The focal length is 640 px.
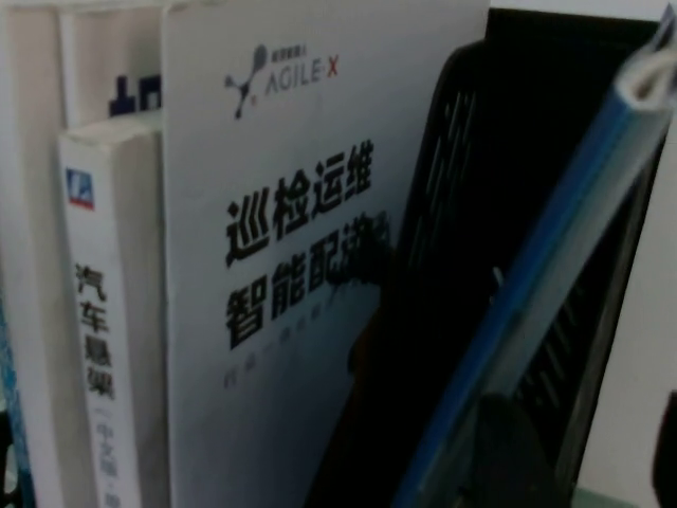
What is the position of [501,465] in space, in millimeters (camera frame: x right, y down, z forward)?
(23, 28, 87)

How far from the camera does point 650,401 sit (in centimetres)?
37.7

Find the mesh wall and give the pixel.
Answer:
(455, 160)

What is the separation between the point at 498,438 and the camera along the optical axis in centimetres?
9.4

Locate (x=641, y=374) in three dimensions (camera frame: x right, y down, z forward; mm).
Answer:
(180, 65, 373)

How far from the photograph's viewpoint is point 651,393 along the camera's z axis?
0.375 meters

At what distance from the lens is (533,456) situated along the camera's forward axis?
0.090m

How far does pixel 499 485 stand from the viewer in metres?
0.083

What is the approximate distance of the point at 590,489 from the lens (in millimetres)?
420

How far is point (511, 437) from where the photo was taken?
94mm

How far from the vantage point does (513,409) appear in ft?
0.344
